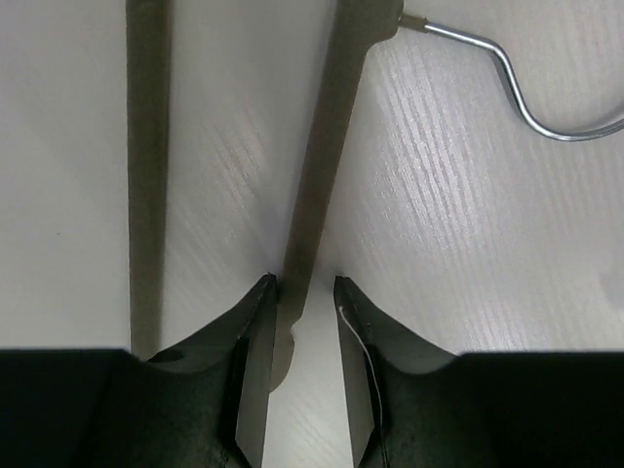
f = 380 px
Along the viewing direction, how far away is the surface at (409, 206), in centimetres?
Roughly 13.0 cm from the viewpoint.
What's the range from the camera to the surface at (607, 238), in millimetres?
I'd estimate 131 mm.
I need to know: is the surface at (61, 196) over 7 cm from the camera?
Yes.
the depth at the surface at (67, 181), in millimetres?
132 mm from the camera.
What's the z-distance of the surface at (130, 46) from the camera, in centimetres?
11.2 cm or so.
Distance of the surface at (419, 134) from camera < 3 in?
No.
